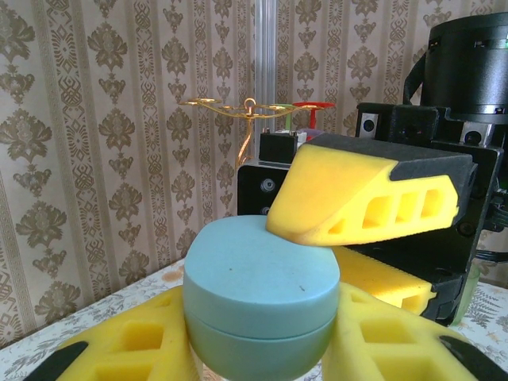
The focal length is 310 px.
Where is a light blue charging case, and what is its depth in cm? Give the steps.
Location: (262, 291)
Edges: (183, 298), (338, 298)
Apparent size = 338 - 183 = 155 px
True size ~ 3.5 cm
Depth = focal length * true size / apparent size = 310 * 3.5 / 155 = 7.0 cm
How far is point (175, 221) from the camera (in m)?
0.689
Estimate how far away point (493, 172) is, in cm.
11.4
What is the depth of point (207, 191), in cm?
76.2
